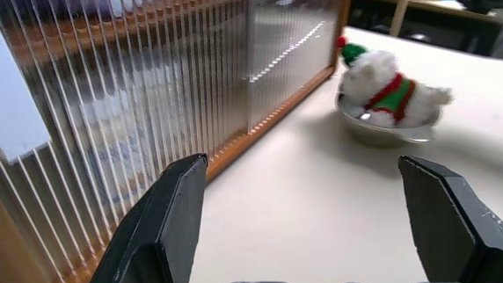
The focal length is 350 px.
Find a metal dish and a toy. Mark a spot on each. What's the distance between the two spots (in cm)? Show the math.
Metal dish: at (372, 134), depth ≈ 38.0 cm
Toy: at (382, 98), depth ≈ 39.3 cm
Gap in the image plane ≈ 4.4 cm
Depth gap = 39.3 - 38.0 = 1.3 cm
Straight-line distance = sqrt(gap in the image plane^2 + depth gap^2) = sqrt(4.4^2 + 1.3^2) = 4.6 cm
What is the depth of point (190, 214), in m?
0.089
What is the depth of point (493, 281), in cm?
7.0
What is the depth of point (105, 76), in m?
0.202
